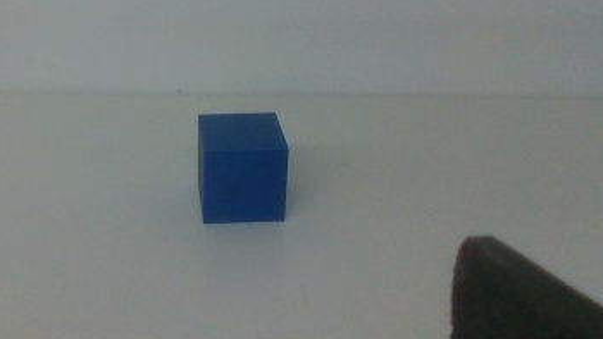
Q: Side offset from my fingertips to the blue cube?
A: For the blue cube: 0.027m right.
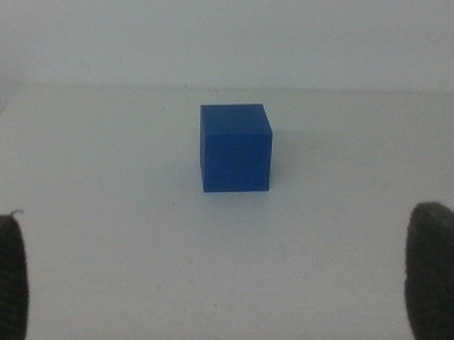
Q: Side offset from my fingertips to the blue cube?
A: For the blue cube: 0.027m right.
